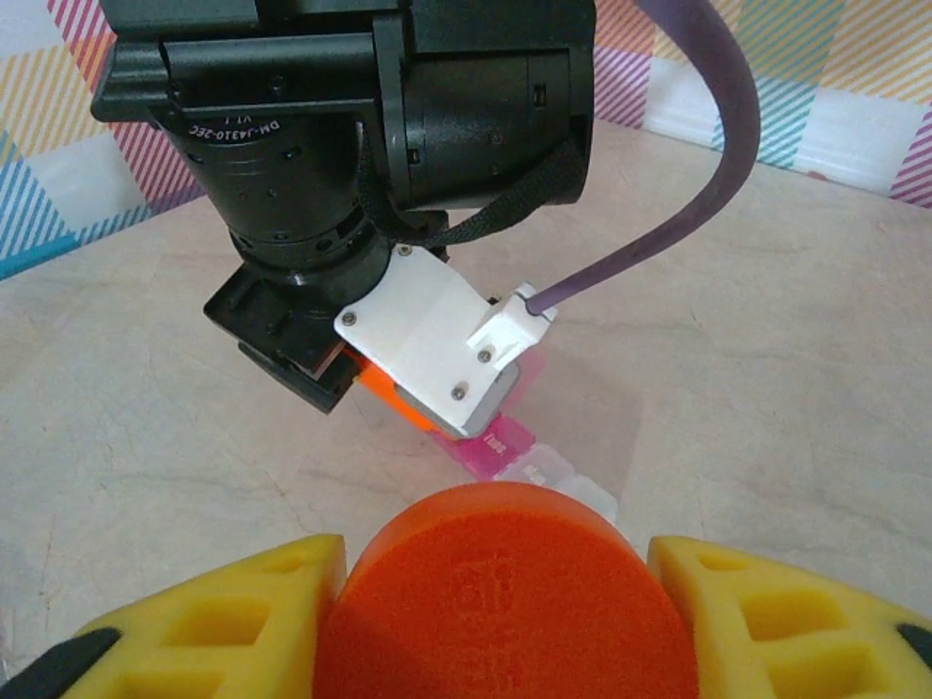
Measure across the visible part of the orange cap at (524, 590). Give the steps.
Actual span ≈ 3.9 cm
Opposite edges: (344, 590), (663, 590)
Span in the image = 663 - 344 = 319 px
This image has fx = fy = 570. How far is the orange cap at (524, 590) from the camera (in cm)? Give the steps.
Depth = focal length * actual span / span in the image = 570 * 3.9 / 319 = 7.0 cm
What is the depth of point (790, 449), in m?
0.328
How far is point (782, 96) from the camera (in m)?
0.541
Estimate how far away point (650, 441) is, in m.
0.341
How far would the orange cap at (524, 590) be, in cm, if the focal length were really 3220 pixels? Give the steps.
Depth = focal length * actual span / span in the image = 3220 * 3.9 / 319 = 39.4 cm
